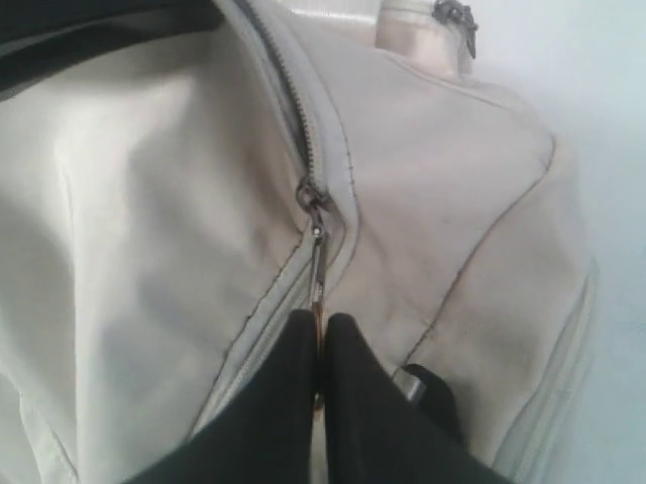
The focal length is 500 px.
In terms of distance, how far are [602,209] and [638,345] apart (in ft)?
0.281

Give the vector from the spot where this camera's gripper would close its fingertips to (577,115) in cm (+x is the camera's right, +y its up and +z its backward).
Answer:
(17.2, 10.2, -21.6)

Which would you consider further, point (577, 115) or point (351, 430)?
point (577, 115)

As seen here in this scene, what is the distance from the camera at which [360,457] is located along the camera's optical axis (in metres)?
0.064

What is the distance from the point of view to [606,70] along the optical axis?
0.340 m

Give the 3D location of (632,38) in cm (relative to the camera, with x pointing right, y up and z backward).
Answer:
(21.2, 12.4, -34.2)

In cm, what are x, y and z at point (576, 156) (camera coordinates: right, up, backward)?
(16.7, 4.2, -32.8)

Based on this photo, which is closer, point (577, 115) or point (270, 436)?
point (270, 436)

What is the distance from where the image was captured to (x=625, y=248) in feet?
1.034

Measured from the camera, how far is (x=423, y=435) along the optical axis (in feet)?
0.234

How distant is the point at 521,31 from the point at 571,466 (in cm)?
28.2

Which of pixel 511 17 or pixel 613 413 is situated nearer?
pixel 613 413

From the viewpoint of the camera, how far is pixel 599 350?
30.5cm

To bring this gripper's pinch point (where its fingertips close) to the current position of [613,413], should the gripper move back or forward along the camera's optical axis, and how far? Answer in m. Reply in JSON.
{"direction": "forward", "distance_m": 0.176}

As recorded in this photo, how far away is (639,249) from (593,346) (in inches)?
2.68

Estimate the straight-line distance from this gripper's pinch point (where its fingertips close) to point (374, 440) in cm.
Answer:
5.2

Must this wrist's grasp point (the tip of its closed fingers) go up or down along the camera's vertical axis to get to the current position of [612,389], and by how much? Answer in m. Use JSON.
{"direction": "down", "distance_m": 0.069}

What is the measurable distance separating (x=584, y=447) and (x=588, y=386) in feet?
0.113

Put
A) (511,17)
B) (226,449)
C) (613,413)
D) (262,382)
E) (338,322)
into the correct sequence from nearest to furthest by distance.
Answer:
(226,449)
(262,382)
(338,322)
(613,413)
(511,17)

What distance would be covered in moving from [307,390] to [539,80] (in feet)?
1.058

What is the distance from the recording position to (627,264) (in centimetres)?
31.3

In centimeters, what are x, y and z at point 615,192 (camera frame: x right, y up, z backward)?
(18.8, 1.8, -32.3)

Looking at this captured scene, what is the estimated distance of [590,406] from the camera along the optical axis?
11.74 inches

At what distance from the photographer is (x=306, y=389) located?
0.087m

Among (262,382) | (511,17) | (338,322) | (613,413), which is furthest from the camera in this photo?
(511,17)

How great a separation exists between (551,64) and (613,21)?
5.2cm

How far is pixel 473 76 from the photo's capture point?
34.8 cm
